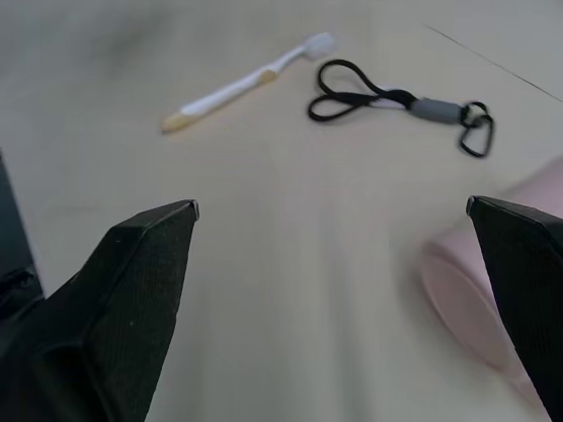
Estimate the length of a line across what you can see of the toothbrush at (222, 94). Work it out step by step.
True size ≈ 17.8 cm
Opposite edges: (162, 125), (333, 38)
Apparent size = sqrt((333 - 162)^2 + (125 - 38)^2) = 192 px
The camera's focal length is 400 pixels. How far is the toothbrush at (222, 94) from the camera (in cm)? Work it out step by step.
Distance = focal length * true size / apparent size = 400 * 17.8 / 192 = 37.1 cm
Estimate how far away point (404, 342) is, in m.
0.219
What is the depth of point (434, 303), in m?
0.217
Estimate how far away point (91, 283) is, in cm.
6.2
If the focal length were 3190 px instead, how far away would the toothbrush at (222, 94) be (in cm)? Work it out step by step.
Distance = focal length * true size / apparent size = 3190 * 17.8 / 192 = 295.7 cm
